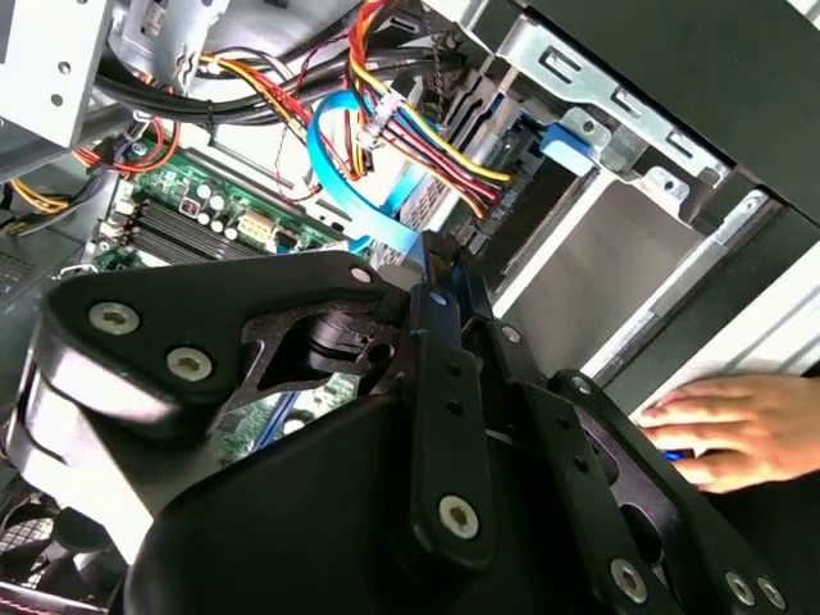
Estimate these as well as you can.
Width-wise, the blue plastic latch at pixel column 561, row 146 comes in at 1.0 centimetres.
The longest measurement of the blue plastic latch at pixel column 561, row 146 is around 1.8 centimetres.
